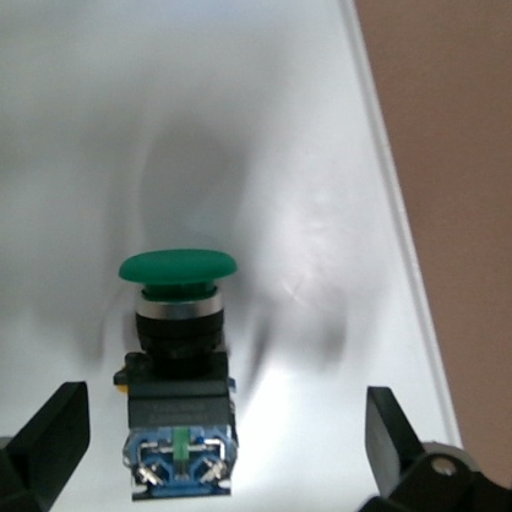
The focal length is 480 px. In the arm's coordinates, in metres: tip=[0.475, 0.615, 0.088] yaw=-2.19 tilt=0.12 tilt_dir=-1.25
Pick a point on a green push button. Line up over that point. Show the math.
Green push button: at (176, 370)
Where the gripper would land: (231, 397)
Error right in the image ≈ -0.017 m
Error up in the image ≈ 0.012 m
Image right, in the arm's axes = (cos(yaw), sin(yaw)) = (cos(-2.19), sin(-2.19)) = (-0.580, -0.814)
Image up, in the arm's axes = (-sin(yaw), cos(yaw)) = (0.814, -0.580)
Move = error right × image right + error up × image up = -0.017 × (-0.580, -0.814) + 0.012 × (0.814, -0.580) = (0.020, 0.007) m
Goal = tip + move = (0.475, 0.615) + (0.020, 0.007) = (0.495, 0.622) m
Length of the move = √(0.020² + 0.007²) = 0.021 m
Lined up to begin with (within 0.02 m)? 0.021 ≥ 0.02, so no
